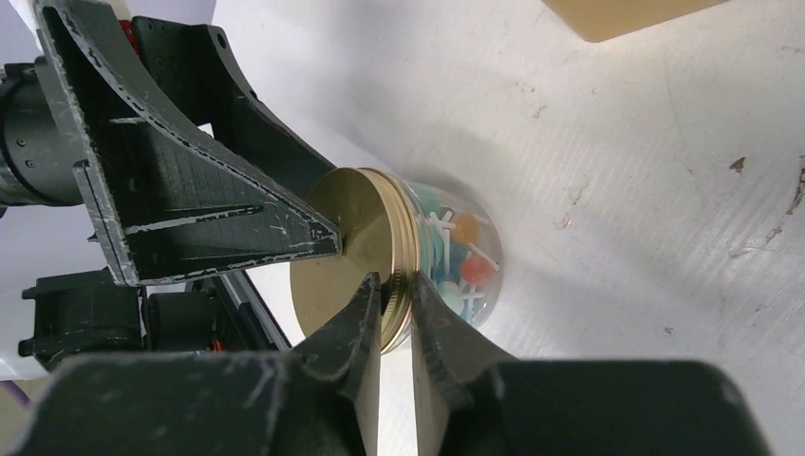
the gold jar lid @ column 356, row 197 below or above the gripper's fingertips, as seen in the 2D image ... above
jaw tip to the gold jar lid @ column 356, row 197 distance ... 4.1 centimetres
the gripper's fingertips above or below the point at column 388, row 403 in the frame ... above
